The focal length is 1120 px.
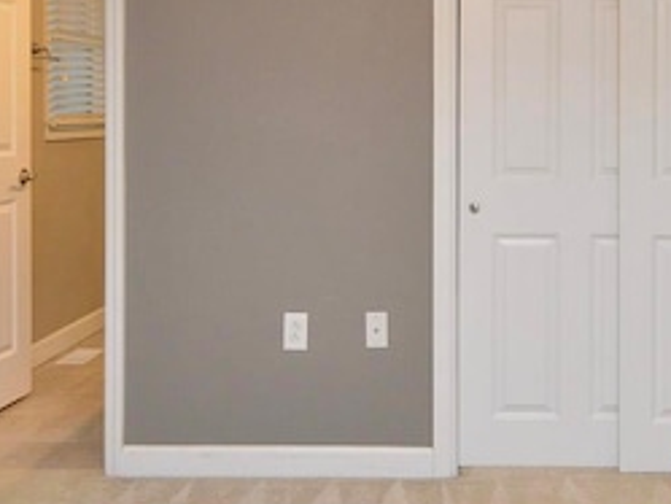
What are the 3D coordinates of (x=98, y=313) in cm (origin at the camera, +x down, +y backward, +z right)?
(35, -645, -133)

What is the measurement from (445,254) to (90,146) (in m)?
3.20

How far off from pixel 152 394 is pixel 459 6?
162 cm

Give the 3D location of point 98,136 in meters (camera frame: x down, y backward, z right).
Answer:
(-0.65, -6.32, -1.31)

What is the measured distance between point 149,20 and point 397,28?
0.80 m

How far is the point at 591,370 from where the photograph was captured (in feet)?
12.1

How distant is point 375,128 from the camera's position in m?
3.61

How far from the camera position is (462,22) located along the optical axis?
366 centimetres

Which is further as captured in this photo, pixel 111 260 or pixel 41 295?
pixel 41 295

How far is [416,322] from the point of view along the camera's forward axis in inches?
143

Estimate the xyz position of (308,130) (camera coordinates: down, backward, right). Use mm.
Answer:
(-392, -3628, -84)

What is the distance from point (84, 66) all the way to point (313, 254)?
2922 mm

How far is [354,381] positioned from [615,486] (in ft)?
2.93

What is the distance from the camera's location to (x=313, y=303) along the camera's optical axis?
3651 millimetres

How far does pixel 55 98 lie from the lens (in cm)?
568

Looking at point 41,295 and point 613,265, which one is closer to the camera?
point 613,265

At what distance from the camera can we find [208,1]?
3.62m

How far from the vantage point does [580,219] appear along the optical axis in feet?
12.0

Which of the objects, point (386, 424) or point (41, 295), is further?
point (41, 295)

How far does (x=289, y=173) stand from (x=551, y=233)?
2.90ft

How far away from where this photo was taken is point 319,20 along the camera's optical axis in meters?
3.61
